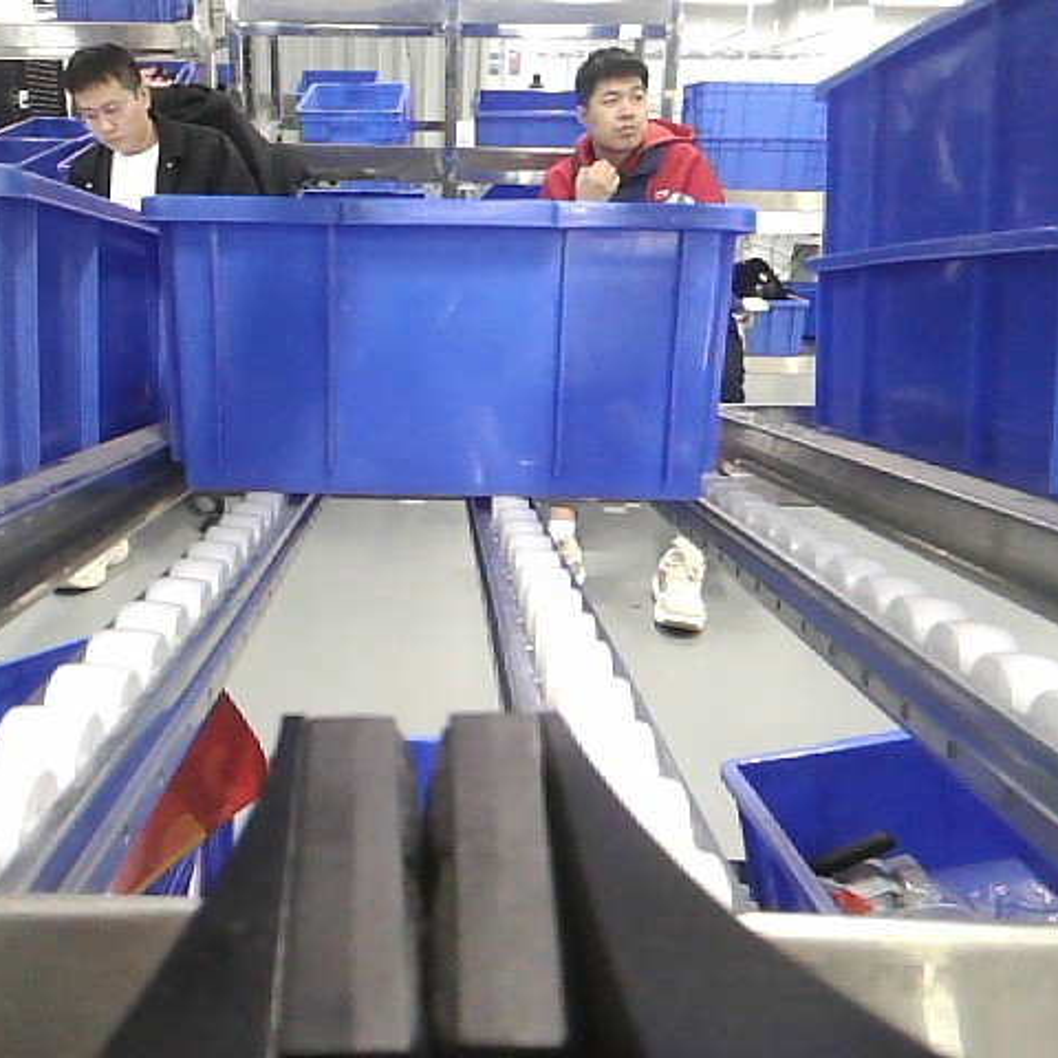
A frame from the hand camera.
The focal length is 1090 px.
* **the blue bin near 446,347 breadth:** 17.6 centimeters
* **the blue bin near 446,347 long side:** 32.9 centimeters
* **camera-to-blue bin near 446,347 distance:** 64.4 centimeters
